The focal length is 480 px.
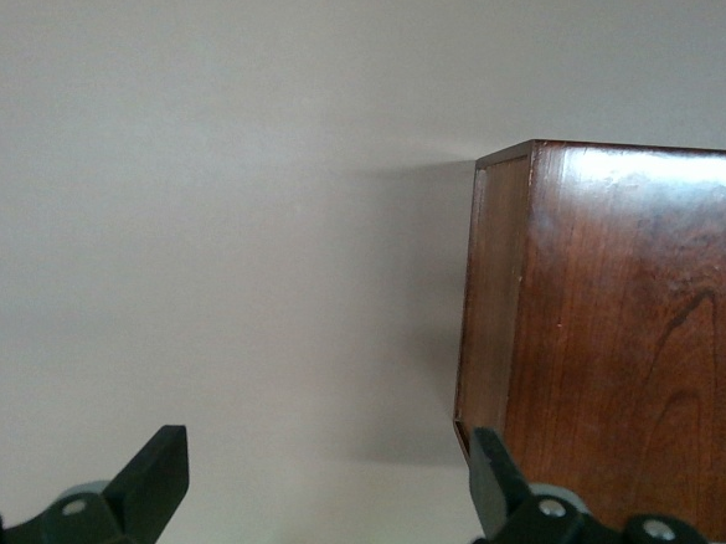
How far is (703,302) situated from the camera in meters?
0.399

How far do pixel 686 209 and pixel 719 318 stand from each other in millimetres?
97

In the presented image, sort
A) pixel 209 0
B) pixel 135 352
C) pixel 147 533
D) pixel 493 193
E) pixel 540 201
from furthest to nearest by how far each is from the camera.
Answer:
pixel 135 352
pixel 209 0
pixel 493 193
pixel 540 201
pixel 147 533

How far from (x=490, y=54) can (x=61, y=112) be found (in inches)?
21.09

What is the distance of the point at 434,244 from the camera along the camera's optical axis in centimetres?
61.2

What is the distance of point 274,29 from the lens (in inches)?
22.73

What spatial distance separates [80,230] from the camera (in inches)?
24.18

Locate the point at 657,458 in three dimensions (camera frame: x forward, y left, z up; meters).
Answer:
(0.419, -0.257, -0.163)

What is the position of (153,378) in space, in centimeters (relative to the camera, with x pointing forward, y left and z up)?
(64.1, 28.2, -14.3)

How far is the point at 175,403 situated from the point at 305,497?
221 mm

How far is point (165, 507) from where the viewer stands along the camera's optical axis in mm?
134

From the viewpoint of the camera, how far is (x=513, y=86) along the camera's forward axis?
583 millimetres

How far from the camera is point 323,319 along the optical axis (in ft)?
2.057

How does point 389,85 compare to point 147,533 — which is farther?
point 389,85

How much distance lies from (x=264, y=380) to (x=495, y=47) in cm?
51.0

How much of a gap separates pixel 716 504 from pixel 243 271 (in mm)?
545

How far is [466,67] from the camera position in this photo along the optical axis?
581mm

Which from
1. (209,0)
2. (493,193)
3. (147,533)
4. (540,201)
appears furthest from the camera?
(209,0)

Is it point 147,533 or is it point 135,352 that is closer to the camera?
point 147,533

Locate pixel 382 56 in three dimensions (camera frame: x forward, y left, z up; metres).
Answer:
(0.580, -0.024, 0.260)

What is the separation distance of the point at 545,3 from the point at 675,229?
1.110 ft

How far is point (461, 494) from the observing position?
660mm

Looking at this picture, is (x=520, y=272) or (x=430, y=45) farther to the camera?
(x=430, y=45)
